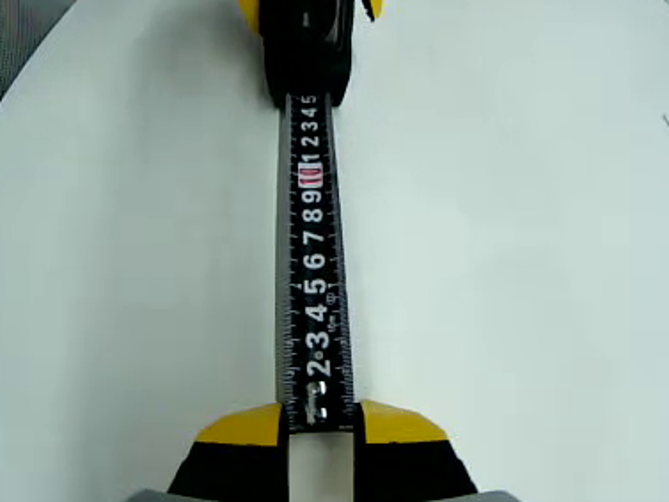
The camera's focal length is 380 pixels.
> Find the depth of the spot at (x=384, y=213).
16.7 cm
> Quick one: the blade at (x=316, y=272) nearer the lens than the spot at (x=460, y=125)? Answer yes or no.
yes
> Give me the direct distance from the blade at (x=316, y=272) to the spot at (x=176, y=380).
7.0 cm
